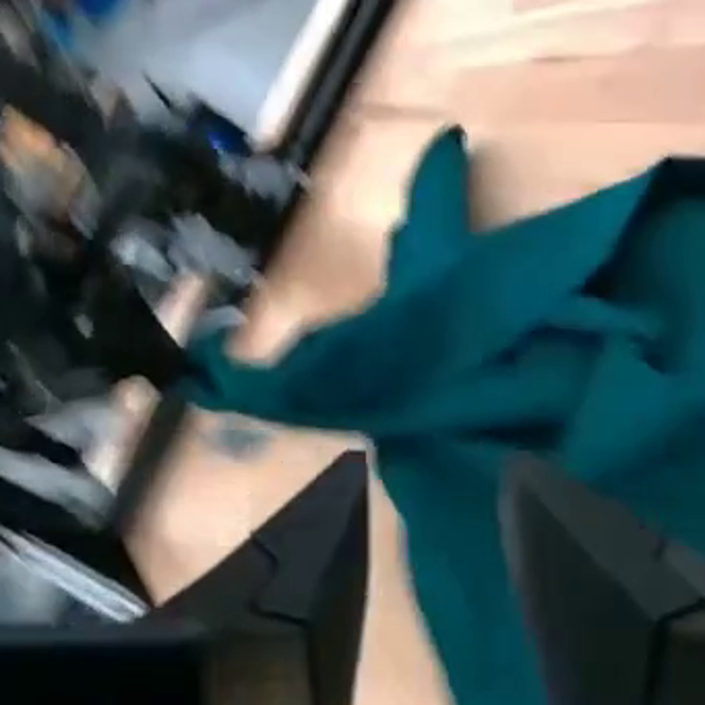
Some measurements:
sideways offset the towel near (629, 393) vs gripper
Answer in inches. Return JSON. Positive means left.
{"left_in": -4.1}
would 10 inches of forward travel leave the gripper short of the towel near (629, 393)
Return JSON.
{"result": false}
